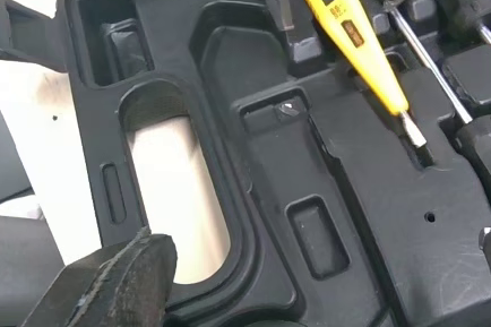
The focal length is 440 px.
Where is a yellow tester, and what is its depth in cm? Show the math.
Location: (335, 5)
Opposite edges: (327, 31), (362, 10)
Span in the image = √((362 − 327)² + (31 − 10)²) = 41 px
Real span ≈ 1.5 cm
Depth = focal length × real span ÷ span in the image = 440 × 1.5 ÷ 41 = 16.1 cm
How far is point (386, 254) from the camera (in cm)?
14.2
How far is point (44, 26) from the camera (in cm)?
17.6
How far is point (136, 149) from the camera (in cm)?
18.7
